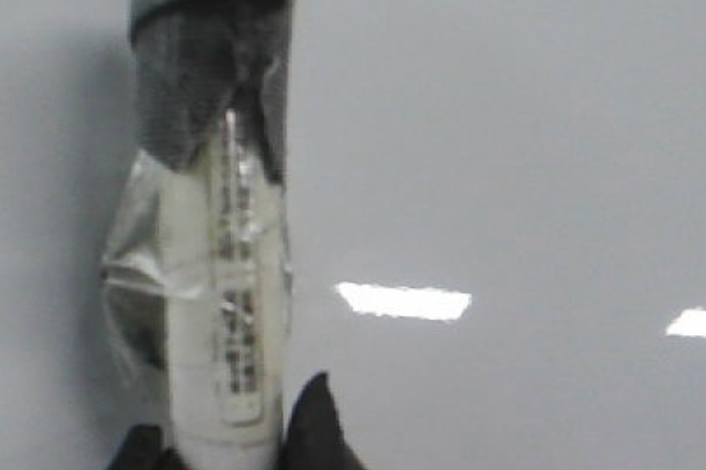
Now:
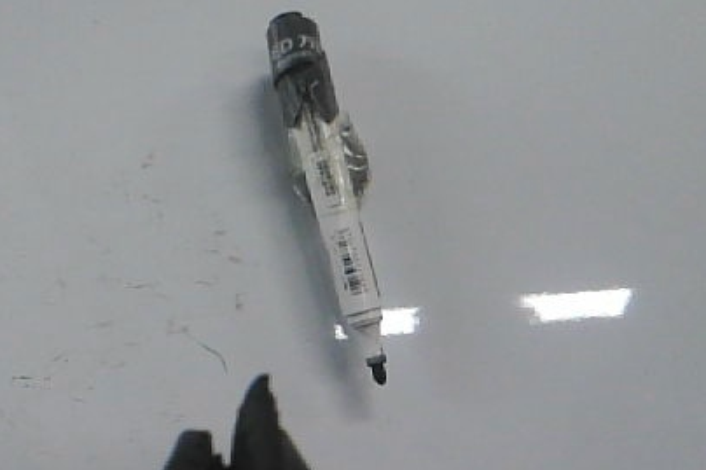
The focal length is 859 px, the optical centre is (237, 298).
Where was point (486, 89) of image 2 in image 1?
[598, 421]
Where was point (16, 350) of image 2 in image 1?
out of view
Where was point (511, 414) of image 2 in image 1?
out of view
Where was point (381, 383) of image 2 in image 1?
out of view
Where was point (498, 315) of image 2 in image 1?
out of view
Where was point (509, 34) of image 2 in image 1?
[663, 302]
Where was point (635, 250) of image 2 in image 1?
out of view
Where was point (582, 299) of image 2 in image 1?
out of view
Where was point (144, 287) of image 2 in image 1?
out of view
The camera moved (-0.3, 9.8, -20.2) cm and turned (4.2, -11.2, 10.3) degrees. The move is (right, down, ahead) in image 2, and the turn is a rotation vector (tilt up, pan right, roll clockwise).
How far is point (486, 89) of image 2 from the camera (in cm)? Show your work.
Same point in image 1: (598, 421)
Lens distortion: small
Without the rotation = (598, 421) rotated by (-4.2, 11.2, -10.3) degrees = (847, 412)
Shift in x = 847 − 486 = 361 px
Pixels from centre = 847 − 237 = 610 px
Depth = (focal length × move right − pixels from centre × move ahead) ÷ shift = (859 × (-0.3) − 610 × (-20.2)) ÷ 361 = (-257.7 − (-12322)) ÷ 361 = 12064.3 ÷ 361 = 33.4 cm
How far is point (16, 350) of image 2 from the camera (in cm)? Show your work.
Same point in image 1: out of view, so can't triangulate
Depth ≈ 33.3 cm
